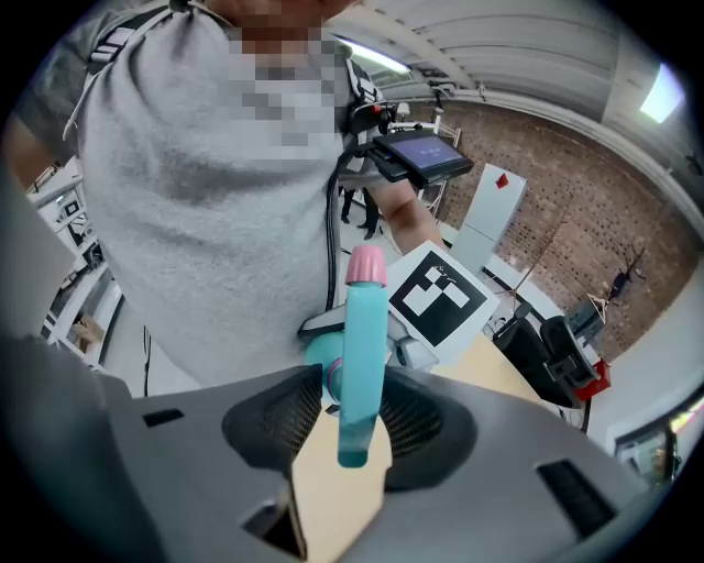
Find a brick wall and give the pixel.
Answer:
(571, 186)

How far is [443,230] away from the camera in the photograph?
2763 mm

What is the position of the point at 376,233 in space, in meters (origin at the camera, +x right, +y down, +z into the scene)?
(0.464, -0.908, 2.867)

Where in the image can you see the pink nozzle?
(366,266)

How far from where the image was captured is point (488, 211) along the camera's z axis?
5.224 feet

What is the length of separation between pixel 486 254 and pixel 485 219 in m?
0.457

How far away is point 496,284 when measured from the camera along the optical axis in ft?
6.918

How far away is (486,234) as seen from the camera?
1.725 metres

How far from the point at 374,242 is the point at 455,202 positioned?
1.597m

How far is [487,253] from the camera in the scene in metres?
1.793

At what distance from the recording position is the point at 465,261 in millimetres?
2108

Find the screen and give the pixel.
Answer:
[424, 153]

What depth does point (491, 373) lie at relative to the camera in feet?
1.626

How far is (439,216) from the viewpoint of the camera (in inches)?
109.02

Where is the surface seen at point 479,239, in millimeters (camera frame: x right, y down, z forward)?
(1690, -601, 1834)
